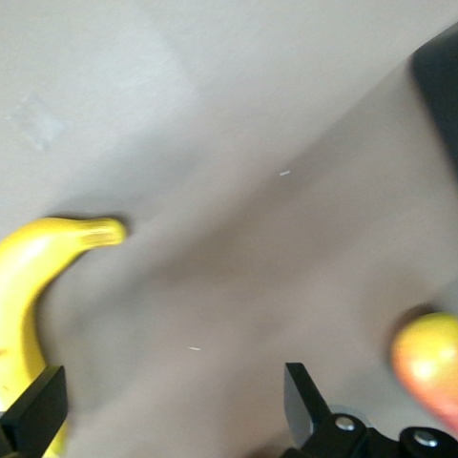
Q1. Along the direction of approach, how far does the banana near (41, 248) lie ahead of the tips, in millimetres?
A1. 63 millimeters

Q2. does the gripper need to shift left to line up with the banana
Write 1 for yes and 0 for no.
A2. 1

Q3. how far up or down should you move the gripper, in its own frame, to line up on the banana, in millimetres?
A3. up by 48 millimeters

